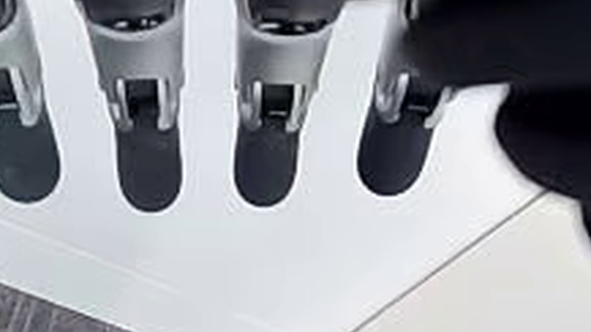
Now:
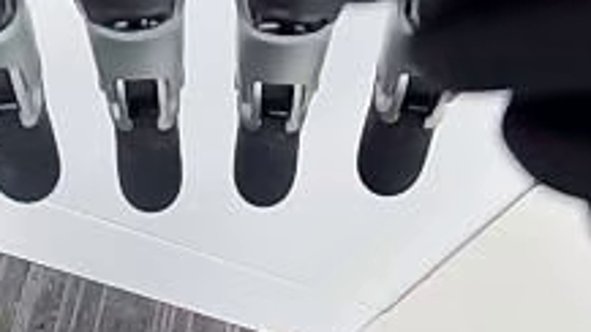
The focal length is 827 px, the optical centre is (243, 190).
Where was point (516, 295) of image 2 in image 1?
out of view
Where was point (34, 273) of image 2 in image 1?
out of view
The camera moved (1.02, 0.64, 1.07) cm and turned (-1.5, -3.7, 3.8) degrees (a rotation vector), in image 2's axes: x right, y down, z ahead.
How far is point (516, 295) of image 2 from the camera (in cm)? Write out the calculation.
Match in image 1: out of view, so can't triangulate
Depth ≈ 52.8 cm
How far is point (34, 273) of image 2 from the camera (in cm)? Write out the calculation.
Match in image 1: out of view, so can't triangulate
Depth ≈ 66.3 cm
